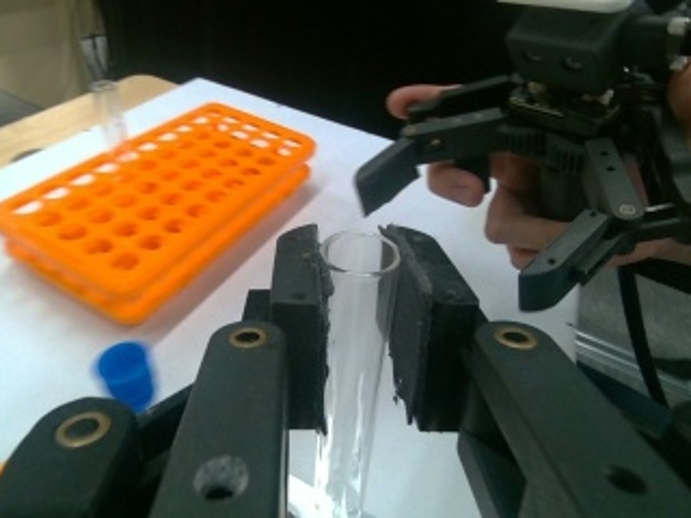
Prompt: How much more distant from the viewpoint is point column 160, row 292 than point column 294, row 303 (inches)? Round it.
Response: 8 in

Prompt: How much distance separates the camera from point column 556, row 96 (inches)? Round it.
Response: 9 in

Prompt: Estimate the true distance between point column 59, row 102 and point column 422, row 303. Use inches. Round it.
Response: 83 in

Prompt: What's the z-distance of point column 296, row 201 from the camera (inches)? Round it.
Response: 17 in

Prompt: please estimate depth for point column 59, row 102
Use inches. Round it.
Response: 69 in

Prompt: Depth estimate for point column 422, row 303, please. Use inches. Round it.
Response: 3 in

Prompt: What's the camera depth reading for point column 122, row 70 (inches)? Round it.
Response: 55 in

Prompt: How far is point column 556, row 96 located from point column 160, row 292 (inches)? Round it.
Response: 10 in

